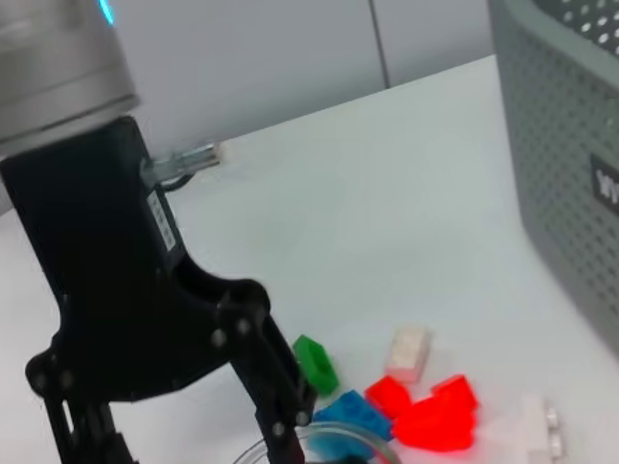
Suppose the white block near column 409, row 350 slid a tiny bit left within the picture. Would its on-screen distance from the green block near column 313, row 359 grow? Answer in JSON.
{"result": "no"}
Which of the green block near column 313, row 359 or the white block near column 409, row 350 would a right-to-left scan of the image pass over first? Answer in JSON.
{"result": "the white block"}
